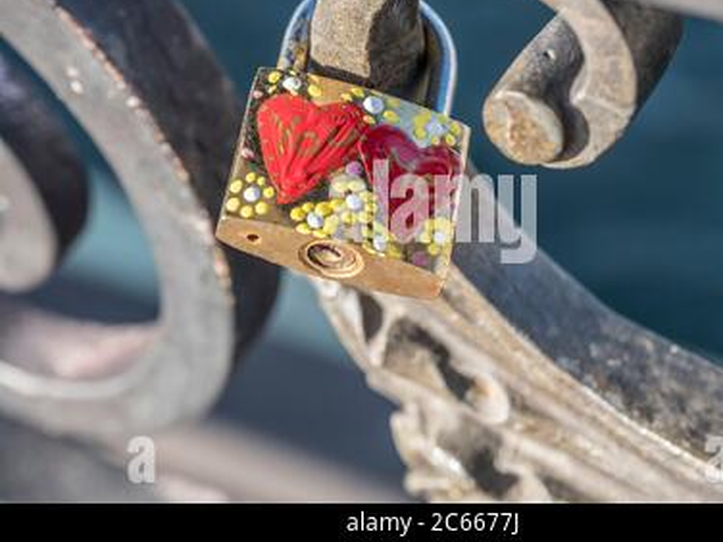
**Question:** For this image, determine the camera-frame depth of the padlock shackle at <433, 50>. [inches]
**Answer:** 19.8 inches

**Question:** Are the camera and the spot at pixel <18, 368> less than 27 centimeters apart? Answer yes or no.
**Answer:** No

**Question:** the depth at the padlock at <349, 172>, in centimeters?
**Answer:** 47.8 centimeters

